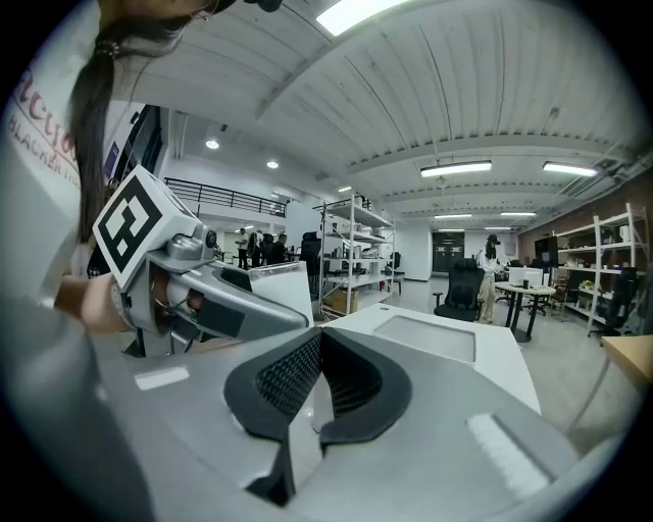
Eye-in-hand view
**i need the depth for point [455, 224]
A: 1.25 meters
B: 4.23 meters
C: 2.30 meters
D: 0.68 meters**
B

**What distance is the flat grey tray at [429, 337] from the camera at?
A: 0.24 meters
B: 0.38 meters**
B

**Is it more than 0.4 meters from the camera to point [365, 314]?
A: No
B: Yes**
B

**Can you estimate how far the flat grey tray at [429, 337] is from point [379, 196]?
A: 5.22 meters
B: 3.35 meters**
B

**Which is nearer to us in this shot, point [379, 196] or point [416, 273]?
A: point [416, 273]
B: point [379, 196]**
B

